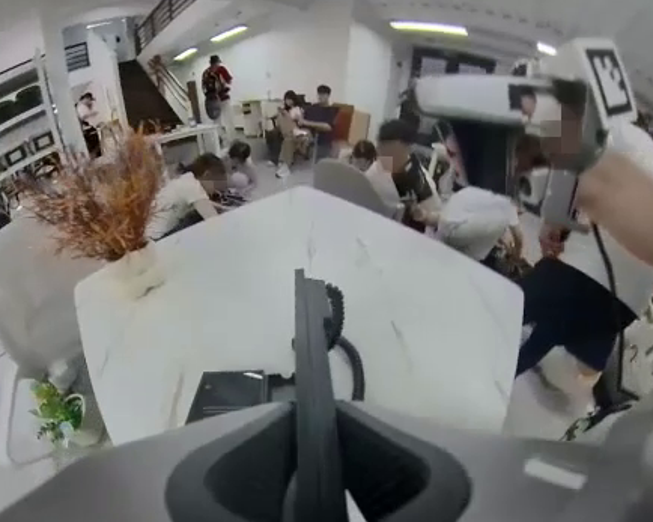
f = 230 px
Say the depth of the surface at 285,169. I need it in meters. approximately 3.524 meters
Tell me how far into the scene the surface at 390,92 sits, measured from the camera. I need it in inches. approximately 169.6 inches
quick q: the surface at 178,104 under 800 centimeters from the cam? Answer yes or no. yes
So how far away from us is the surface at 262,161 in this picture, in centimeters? approximately 400.8 centimeters
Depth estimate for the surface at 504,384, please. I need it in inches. approximately 10.3 inches
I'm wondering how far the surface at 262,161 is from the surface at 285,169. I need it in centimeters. approximately 80.3 centimeters
